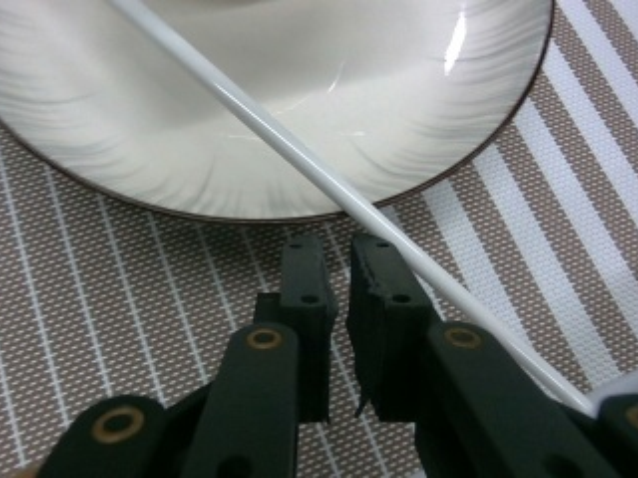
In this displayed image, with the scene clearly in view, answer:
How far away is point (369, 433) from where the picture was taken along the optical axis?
124mm

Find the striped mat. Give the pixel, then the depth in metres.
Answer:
[28, 299], 0.122 metres

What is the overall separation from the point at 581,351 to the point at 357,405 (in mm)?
74

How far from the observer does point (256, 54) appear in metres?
0.145

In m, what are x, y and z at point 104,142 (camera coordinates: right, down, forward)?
(-0.063, -0.029, 0.125)

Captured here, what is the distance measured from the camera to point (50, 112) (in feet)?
0.390

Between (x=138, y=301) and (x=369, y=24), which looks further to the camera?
(x=369, y=24)

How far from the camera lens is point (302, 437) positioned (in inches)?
4.80

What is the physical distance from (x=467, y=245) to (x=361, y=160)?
45 mm

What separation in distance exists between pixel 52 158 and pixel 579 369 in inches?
6.37

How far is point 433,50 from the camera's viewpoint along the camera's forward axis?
0.497 ft

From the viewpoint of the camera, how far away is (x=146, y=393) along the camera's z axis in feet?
0.390

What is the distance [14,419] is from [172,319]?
49mm

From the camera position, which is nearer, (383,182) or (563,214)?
(383,182)

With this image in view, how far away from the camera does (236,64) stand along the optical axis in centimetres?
14.3

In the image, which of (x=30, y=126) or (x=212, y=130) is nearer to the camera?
(x=30, y=126)

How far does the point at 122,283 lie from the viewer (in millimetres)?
126

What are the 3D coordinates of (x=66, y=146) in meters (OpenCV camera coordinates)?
(-0.068, -0.025, 0.113)
